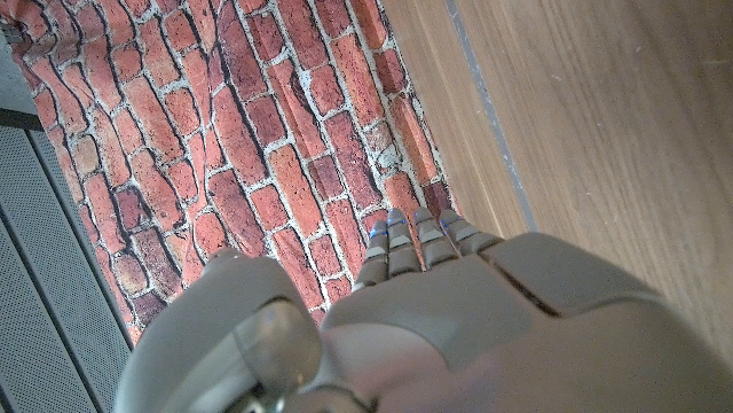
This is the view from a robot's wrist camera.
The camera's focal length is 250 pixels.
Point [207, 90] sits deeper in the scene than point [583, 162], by 38.6 cm.
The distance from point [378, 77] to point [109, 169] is 67.2 cm.
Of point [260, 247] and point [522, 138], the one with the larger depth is point [260, 247].
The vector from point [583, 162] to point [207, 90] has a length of 67.7 cm.
